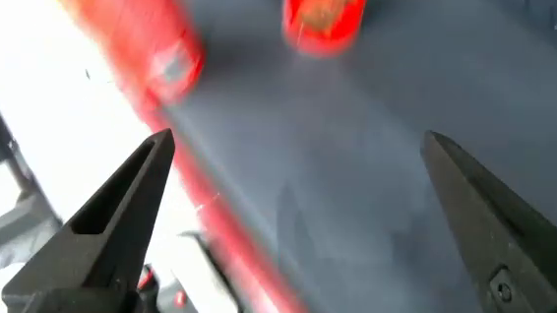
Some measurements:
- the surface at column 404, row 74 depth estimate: 265 mm
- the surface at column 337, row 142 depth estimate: 245 mm
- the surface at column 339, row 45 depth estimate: 273 mm
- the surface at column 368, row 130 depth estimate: 248 mm
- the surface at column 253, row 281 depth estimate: 223 mm
